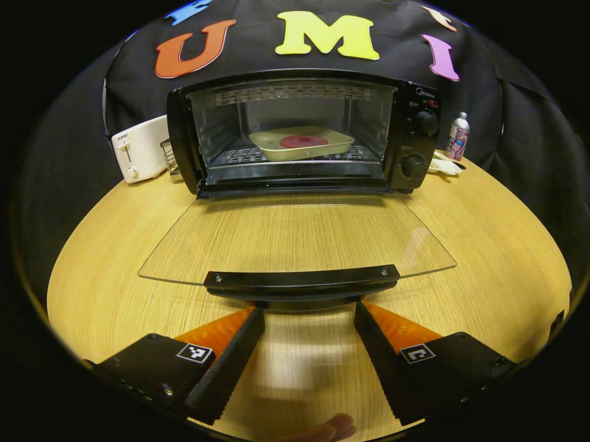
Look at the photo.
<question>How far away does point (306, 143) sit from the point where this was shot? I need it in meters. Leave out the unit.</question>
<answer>0.259</answer>
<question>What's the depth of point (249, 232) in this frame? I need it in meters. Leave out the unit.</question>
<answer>0.212</answer>
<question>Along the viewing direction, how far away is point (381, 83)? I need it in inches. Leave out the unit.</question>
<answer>5.8</answer>
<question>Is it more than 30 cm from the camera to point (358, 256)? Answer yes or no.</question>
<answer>no</answer>
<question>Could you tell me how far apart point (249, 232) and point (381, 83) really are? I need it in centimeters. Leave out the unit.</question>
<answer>24.4</answer>
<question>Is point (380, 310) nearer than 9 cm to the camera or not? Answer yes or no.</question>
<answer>no</answer>
